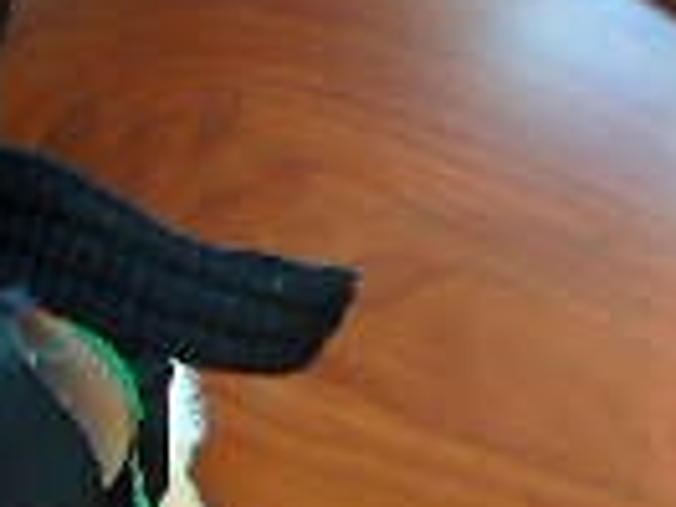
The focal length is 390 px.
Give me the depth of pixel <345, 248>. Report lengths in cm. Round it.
10 centimetres.
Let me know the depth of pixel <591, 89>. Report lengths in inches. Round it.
4 inches.
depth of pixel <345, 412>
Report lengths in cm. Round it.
9 centimetres.
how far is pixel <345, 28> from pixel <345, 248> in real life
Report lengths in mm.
71 millimetres.
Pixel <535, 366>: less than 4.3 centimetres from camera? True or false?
False.
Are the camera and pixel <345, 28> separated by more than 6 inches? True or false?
False.
